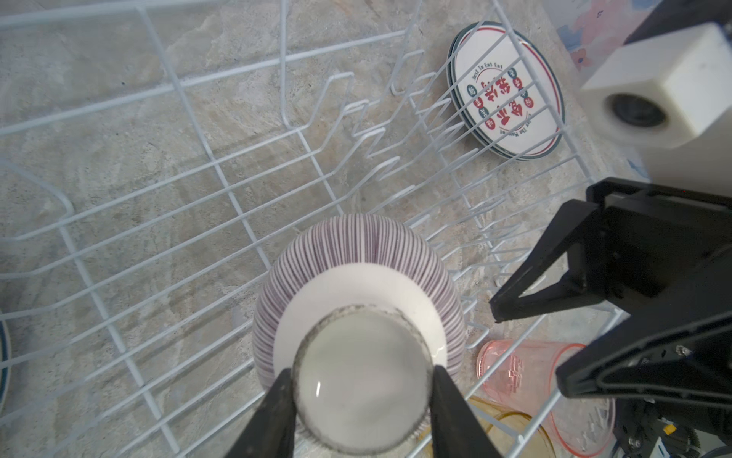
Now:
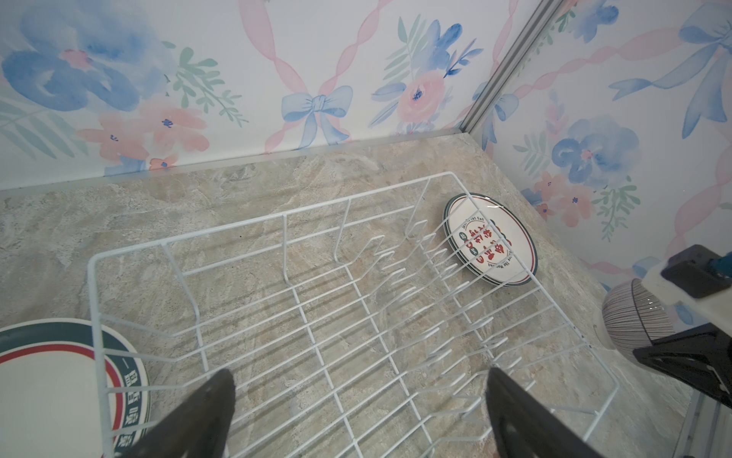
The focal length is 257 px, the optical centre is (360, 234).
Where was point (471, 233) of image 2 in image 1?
[484, 86]
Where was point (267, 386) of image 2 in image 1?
[197, 296]
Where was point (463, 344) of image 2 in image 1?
[456, 232]
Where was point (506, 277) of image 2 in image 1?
[521, 148]
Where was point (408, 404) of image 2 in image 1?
hidden
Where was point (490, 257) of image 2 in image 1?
[503, 121]
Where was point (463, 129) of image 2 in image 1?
out of view
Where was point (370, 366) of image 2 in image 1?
hidden
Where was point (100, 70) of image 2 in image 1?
out of view
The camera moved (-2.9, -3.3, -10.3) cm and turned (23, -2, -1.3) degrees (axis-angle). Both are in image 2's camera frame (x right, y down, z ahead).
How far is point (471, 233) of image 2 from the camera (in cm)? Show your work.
Same point in image 1: (484, 86)
Lens distortion: small, but non-square pixels can throw off triangulation
Depth ≈ 51.5 cm
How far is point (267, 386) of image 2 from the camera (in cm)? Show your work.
Same point in image 1: (197, 296)
Lens distortion: small, but non-square pixels can throw off triangulation
Depth ≈ 29.3 cm
